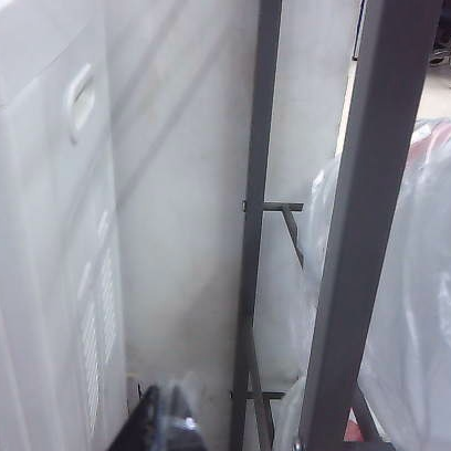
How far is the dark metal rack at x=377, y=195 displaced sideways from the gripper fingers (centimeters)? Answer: 7.3 right
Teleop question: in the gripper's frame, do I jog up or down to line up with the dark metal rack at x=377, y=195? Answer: down
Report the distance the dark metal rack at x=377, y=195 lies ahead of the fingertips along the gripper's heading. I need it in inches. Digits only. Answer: 4.2
